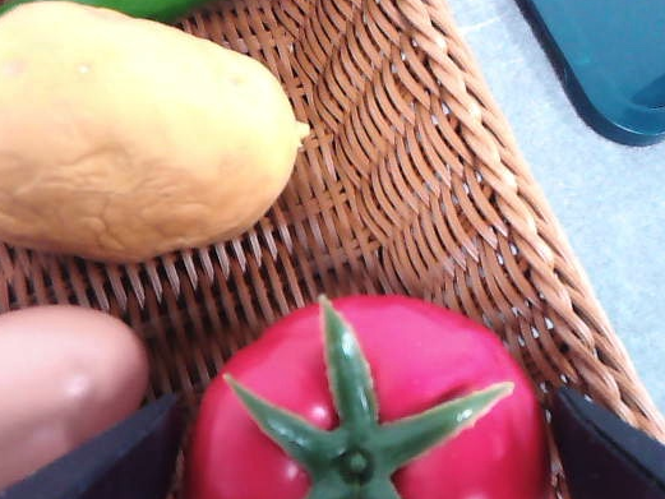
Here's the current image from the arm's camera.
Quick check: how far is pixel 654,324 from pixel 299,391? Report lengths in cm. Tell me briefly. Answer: approx 15.1 cm
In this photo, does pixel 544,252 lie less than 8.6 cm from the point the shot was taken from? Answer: No
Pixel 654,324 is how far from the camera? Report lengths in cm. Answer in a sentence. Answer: I'd say 20.2 cm.
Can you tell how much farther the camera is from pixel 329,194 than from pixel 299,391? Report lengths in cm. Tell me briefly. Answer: About 8.6 cm.
